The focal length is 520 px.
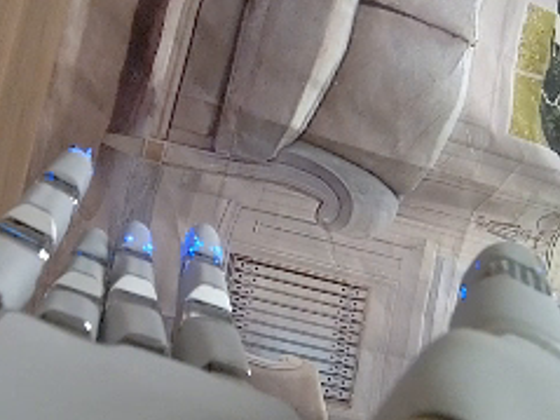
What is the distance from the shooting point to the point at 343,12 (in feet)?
1.956

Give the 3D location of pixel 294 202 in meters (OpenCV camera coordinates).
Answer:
(0.012, -0.007, 0.669)

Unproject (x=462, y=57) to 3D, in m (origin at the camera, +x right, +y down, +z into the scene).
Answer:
(0.199, -0.159, 0.643)

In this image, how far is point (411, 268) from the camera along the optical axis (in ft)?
2.358

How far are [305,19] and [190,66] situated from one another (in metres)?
0.134

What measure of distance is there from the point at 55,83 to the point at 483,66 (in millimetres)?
494

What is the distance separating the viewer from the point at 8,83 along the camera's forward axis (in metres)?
0.414

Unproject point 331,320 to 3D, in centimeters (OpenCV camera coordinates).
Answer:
(5.9, 13.1, 68.7)

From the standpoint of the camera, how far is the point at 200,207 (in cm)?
63.0

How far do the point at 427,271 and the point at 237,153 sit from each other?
0.297 m

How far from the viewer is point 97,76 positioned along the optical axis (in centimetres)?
57.4

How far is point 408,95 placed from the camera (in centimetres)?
62.5

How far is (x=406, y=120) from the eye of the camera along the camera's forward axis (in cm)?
63.2

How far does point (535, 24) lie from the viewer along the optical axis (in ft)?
2.268

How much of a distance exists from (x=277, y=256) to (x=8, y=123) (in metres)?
0.356

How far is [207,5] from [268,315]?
348mm

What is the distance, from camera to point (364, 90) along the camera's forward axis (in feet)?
2.013
